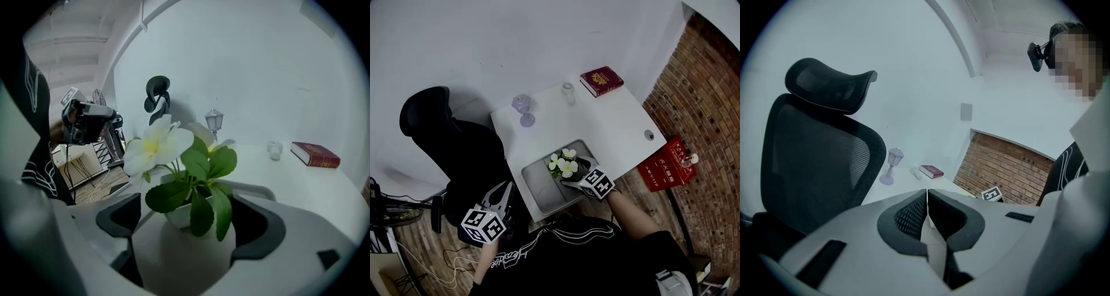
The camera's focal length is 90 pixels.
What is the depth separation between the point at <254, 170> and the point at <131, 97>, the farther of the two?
623 mm
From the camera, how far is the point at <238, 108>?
383 mm
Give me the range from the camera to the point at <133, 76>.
723 mm
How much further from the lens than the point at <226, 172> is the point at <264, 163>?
147 mm
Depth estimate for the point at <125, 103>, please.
978 mm
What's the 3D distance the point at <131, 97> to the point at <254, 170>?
1259 mm
